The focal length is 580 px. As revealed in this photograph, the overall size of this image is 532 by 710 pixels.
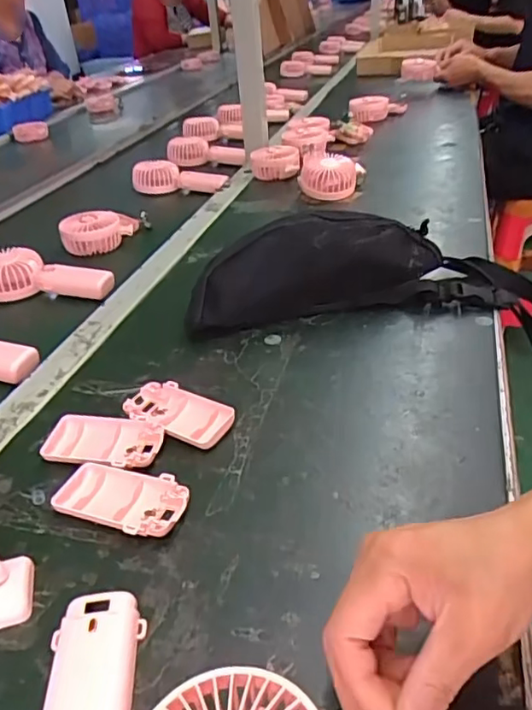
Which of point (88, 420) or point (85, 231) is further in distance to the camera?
point (85, 231)

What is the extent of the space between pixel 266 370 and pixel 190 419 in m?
0.095

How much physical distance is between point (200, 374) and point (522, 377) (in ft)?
3.966

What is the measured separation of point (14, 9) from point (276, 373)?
178.2 centimetres

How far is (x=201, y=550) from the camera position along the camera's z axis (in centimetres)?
38.1

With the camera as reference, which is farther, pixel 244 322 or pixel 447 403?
pixel 244 322

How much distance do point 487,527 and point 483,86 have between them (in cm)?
144.5

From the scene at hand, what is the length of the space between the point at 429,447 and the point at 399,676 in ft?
0.646

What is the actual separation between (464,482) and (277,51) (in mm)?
2266

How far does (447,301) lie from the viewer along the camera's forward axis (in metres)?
0.598

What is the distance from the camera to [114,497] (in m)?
0.415

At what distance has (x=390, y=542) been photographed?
26.2 centimetres

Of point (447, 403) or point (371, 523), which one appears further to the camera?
point (447, 403)

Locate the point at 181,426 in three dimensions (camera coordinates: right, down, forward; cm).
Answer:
(-6.9, 5.8, 47.1)

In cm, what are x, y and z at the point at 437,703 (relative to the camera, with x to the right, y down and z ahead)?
(7.1, 14.3, 24.1)

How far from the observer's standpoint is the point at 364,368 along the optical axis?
531 millimetres

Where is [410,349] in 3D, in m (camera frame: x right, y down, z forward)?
(0.136, -0.006, 0.551)

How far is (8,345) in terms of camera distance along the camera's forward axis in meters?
0.599

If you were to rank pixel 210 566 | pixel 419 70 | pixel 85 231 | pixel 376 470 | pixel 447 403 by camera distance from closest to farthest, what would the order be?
pixel 210 566
pixel 376 470
pixel 447 403
pixel 85 231
pixel 419 70

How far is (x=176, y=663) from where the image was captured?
0.319 metres

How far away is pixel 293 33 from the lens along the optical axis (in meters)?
2.335

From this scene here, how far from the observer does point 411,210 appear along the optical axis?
82.1cm

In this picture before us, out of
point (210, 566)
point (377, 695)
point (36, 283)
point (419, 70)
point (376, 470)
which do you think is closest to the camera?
point (377, 695)
